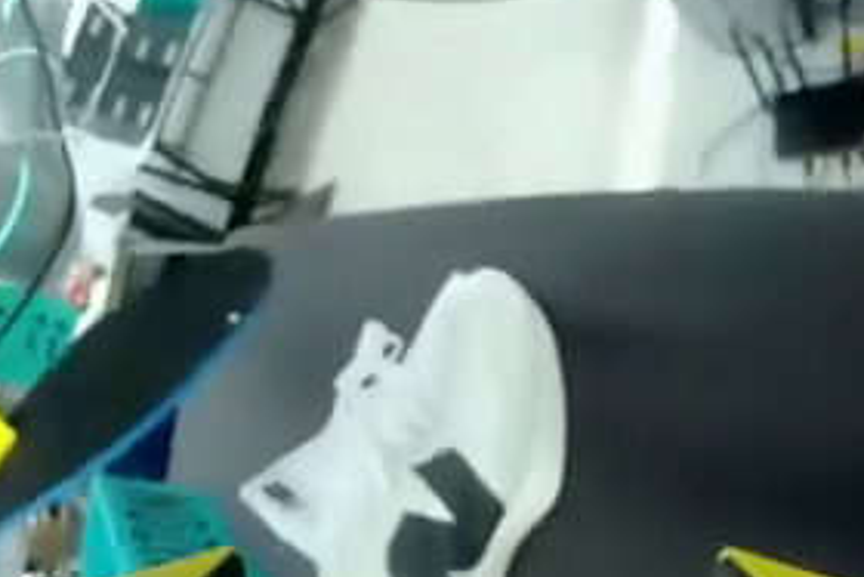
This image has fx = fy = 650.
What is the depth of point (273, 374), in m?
0.710
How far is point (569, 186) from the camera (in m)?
1.589
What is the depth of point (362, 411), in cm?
35.6
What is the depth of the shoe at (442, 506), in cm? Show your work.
Actual size: about 14.0 cm
Opposite edges: (295, 454), (527, 537)
Apparent size = sqrt((527 - 295)^2 + (537 - 454)^2) = 246 px
Distance = focal length * actual size / apparent size = 650 * 14.0 / 246 = 37.0 cm
